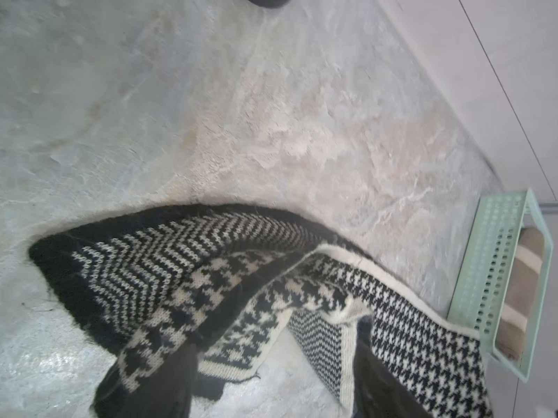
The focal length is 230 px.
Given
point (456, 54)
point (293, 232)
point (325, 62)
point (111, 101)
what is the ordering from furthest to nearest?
point (456, 54) → point (325, 62) → point (293, 232) → point (111, 101)

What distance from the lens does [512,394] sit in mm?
609

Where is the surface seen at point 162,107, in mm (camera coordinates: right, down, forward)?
(-108, -87, 218)

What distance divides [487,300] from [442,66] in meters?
0.42

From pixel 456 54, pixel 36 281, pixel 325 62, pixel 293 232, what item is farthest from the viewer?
pixel 456 54

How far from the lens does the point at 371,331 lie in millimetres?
353

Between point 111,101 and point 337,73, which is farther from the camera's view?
point 337,73

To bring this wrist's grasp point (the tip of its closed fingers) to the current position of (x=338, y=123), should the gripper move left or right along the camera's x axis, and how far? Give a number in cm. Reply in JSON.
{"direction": "right", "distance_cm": 8.3}

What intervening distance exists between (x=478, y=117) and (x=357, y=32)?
0.35 m

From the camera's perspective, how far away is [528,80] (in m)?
0.42

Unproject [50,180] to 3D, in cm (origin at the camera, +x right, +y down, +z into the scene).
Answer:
(-17.4, -2.0, 17.6)

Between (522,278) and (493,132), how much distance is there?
327 millimetres

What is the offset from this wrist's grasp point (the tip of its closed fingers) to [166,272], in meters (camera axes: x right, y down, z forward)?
(-0.096, -0.002, 0.105)

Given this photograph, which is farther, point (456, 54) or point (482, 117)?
point (482, 117)

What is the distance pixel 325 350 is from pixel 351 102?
0.31 m

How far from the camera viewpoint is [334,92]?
0.33 metres

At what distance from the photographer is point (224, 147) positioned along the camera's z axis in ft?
0.81

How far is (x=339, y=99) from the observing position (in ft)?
1.09

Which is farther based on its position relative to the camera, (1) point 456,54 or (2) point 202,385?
(1) point 456,54

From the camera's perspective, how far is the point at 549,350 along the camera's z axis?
60.6 cm

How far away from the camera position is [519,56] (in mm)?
391

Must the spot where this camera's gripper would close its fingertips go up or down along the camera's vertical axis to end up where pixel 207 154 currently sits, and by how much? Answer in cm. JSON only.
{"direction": "up", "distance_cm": 10.5}

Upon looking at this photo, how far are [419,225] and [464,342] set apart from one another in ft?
0.76

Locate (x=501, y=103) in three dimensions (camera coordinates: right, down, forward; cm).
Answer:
(43.7, -19.3, 47.0)

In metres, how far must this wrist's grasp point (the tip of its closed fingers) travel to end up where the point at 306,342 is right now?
0.20

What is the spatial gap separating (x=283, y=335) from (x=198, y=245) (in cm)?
15.4

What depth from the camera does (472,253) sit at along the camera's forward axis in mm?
511
